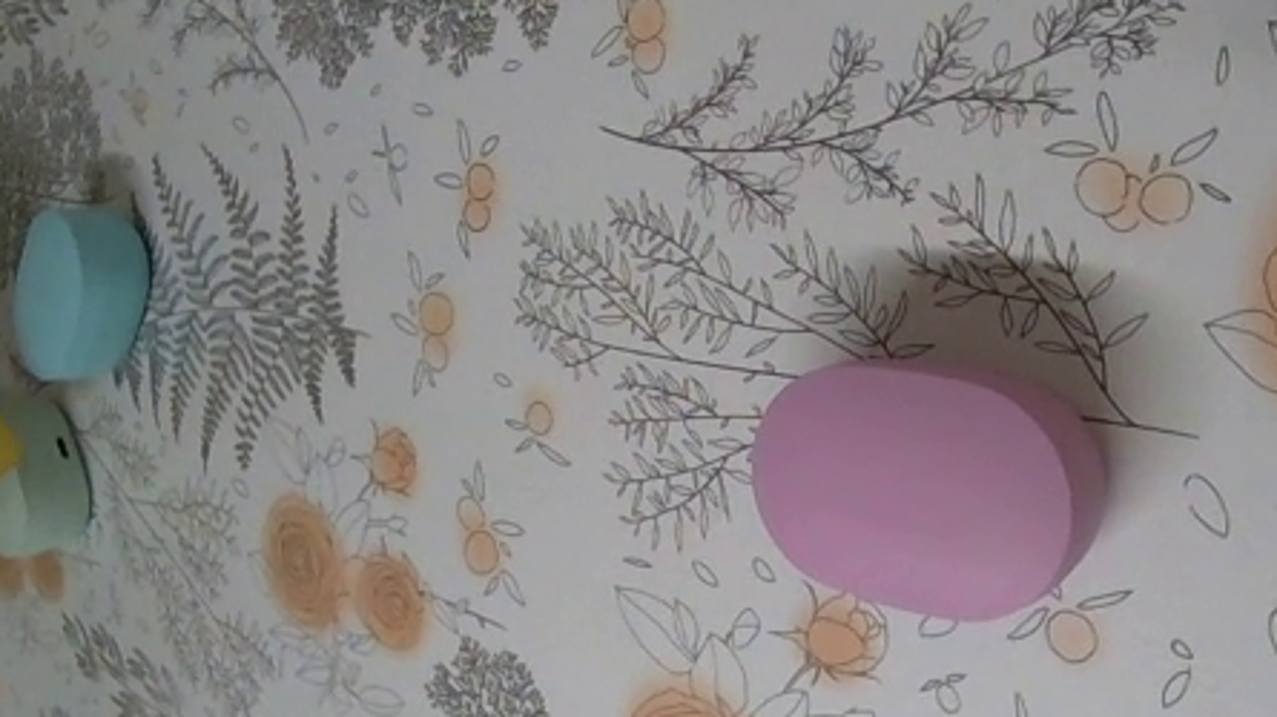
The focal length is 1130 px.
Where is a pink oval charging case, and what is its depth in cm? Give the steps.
Location: (922, 488)
Edges: (754, 462), (1100, 516)
Apparent span = sqrt((1100 - 754)^2 + (516 - 462)^2) = 350 px
Real span ≈ 5.9 cm
Distance = focal length * real span / apparent span = 1130 * 5.9 / 350 = 19.0 cm
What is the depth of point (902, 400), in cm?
18.2
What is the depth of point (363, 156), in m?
0.295
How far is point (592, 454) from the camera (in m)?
0.258
